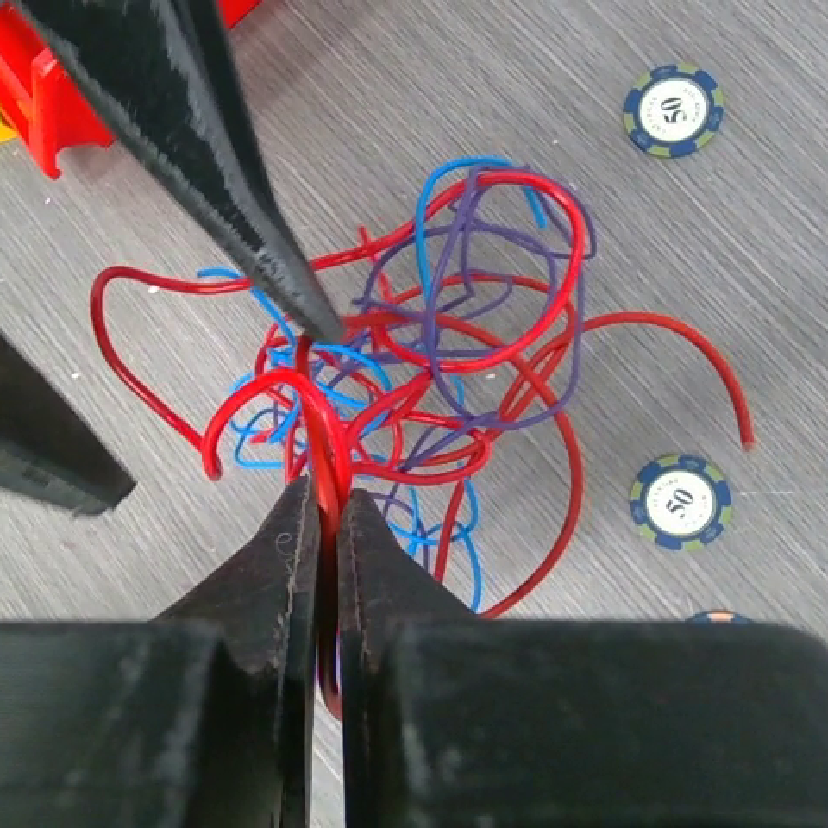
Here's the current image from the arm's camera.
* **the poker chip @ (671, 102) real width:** 4 centimetres.
